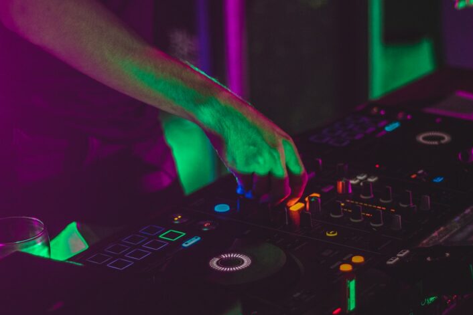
Give an estimate of the overall length of the circular led ring on jog wheel seen at 230,262. Roughly is fine. Say it as you would aloud.
Answer:
five centimetres
the depth at the circular led ring on jog wheel seen at 230,262? Roughly is fine. Say it as you would aloud.
Answer:
one hundred fifty-three centimetres
